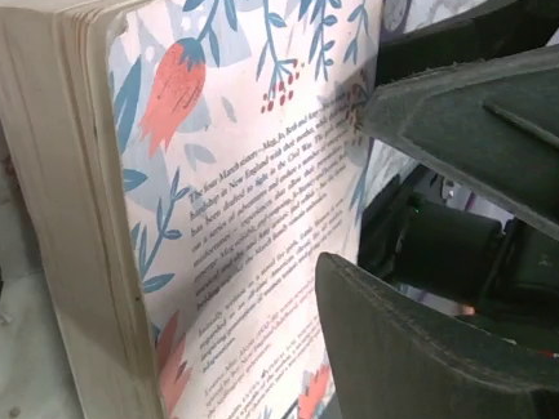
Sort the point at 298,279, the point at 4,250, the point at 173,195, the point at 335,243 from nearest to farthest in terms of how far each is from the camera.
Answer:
the point at 173,195
the point at 4,250
the point at 298,279
the point at 335,243

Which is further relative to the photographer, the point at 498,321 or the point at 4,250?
the point at 498,321

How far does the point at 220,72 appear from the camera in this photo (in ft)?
0.404

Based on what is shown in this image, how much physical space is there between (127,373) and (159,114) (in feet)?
0.224

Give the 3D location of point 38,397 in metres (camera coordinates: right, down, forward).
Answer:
(-0.078, 0.061, 0.172)

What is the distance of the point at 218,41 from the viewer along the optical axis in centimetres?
12.0

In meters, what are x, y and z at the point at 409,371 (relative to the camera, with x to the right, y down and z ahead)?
(0.020, 0.026, 0.095)

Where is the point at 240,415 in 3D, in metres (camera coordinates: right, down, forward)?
(-0.013, 0.066, 0.182)

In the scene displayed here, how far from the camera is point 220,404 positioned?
0.167 meters

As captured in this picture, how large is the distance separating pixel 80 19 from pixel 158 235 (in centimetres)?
4.8

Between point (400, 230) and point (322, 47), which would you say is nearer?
point (322, 47)

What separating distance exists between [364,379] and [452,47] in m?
0.155

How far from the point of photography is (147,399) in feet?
0.450

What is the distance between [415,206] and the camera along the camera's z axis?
41.1 cm

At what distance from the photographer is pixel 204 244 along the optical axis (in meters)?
0.136

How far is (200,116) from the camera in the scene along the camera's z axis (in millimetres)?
121

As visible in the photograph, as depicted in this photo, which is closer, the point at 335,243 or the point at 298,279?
the point at 298,279

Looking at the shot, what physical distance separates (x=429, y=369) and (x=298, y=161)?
91 mm

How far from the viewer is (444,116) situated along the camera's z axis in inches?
6.94

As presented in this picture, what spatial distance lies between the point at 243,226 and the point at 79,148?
56 millimetres

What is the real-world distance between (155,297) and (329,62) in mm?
89

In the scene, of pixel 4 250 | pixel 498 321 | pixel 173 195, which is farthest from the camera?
pixel 498 321

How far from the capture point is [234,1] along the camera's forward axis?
0.396 feet
